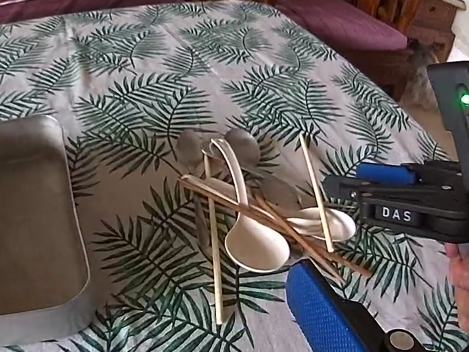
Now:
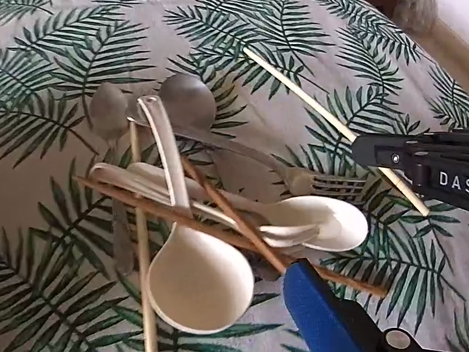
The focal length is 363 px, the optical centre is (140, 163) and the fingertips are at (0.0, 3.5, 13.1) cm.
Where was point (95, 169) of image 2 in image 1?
[183, 179]
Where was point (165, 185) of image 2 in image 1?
[232, 191]
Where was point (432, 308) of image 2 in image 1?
[406, 288]
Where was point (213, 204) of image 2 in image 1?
[262, 208]
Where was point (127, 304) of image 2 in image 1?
[206, 265]
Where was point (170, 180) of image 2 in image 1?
[237, 187]
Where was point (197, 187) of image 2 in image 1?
[251, 198]
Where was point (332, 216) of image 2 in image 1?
[335, 221]
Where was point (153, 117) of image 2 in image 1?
[224, 149]
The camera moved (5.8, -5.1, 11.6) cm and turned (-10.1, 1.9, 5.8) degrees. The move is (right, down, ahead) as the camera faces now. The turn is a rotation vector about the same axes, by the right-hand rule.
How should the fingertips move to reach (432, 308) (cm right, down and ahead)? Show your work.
In image 1: (406, 288)
Lens distortion: too large to triangulate
Depth by eye ~ 16.5 cm
Right of the camera ~ 19.2 cm
Down from the camera ~ 9.5 cm
Offset = (right, down, depth) - fingertips = (19.2, 9.5, 16.5) - (0.0, 3.5, 13.1) = (19.2, 6.0, 3.4) cm
Would the fingertips close on that exact spot? no
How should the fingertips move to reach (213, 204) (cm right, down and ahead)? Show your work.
In image 1: (262, 208)
Lens distortion: small
Corrected for the turn = (262, 208) rotated by (10.1, -1.9, -5.8) degrees = (249, 132)
Shift in y = 132 - 204 = -72 px
Pixels from centre = 132 - 163 = -31 px
Depth = (focal length * move down - pixels from centre * move ahead) / shift = (363 * (-5.1) - (-31) * 11.6) / (-72) = (-1851.3 - (-359.6)) / (-72) = -1491.7 / (-72) = 20.7 cm
Right of the camera ~ 4.3 cm
Down from the camera ~ 2.4 cm
Offset = (right, down, depth) - fingertips = (4.3, 2.4, 20.7) - (0.0, 3.5, 13.1) = (4.3, -1.1, 7.6) cm
Would the fingertips close on that exact spot? no
